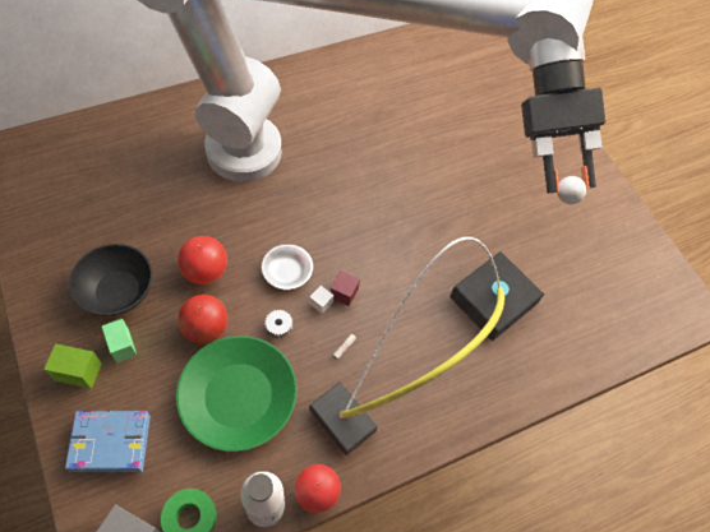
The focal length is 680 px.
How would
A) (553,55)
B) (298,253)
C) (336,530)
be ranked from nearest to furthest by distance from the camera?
(553,55)
(298,253)
(336,530)

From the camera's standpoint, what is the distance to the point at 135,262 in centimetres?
105.7

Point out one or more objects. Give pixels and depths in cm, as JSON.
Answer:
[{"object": "ball", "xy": [571, 190], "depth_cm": 94.5}, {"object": "bowl", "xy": [111, 280], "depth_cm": 105.7}, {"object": "cube", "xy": [345, 287], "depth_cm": 104.5}, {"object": "block", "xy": [119, 341], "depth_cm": 97.3}]

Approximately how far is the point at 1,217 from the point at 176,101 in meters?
0.356

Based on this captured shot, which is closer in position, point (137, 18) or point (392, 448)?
point (392, 448)

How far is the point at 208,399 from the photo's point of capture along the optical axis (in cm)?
97.8

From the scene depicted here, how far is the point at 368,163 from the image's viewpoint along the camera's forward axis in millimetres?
1203

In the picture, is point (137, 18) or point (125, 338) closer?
point (125, 338)

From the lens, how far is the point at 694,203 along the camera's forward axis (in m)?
2.013

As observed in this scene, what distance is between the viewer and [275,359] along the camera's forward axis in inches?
39.38

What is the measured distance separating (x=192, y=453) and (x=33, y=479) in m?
0.781

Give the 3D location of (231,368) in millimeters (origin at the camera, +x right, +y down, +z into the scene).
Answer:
(-180, 149, 1003)

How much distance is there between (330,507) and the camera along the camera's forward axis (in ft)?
2.925

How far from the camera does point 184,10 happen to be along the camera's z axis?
2.968 ft

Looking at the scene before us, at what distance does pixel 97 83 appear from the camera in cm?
118.4

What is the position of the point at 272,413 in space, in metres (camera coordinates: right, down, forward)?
(-0.116, 0.209, 0.970)

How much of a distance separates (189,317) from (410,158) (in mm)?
489

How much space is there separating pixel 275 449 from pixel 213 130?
0.497 meters
